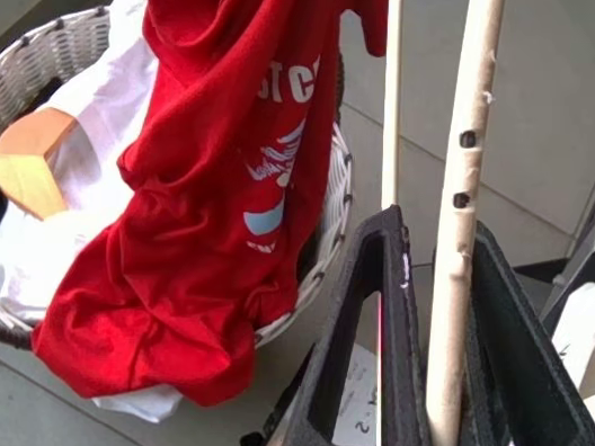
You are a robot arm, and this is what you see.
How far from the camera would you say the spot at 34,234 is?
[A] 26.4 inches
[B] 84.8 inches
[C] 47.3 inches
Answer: [A]
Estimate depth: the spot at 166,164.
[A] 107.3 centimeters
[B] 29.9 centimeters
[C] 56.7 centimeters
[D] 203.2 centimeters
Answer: [C]
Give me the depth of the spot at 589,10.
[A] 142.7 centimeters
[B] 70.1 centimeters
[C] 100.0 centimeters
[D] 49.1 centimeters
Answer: [A]
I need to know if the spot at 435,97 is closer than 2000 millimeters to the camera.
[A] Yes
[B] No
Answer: [A]
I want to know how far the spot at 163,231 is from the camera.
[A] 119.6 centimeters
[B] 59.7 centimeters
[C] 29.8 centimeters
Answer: [B]
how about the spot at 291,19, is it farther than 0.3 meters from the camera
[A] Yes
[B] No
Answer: [A]
